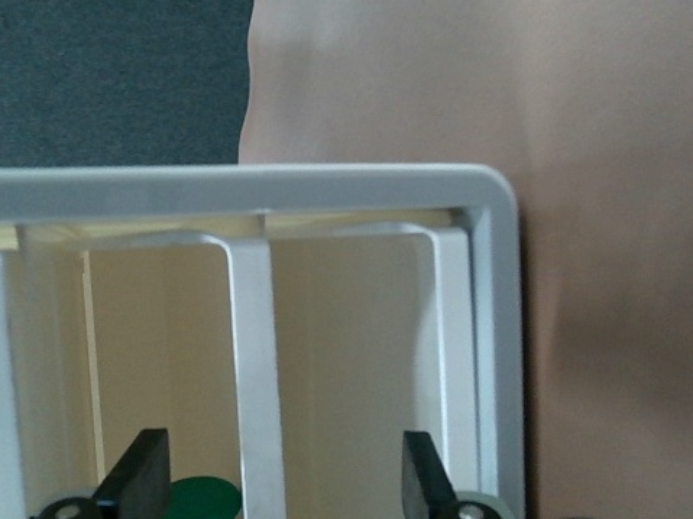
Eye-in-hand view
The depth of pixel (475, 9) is 21 centimeters.
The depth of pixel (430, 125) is 24 centimeters.
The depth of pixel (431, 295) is 19 centimeters.
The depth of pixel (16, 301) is 14 centimeters.
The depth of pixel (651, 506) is 15 centimeters.
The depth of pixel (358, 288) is 23 centimeters.
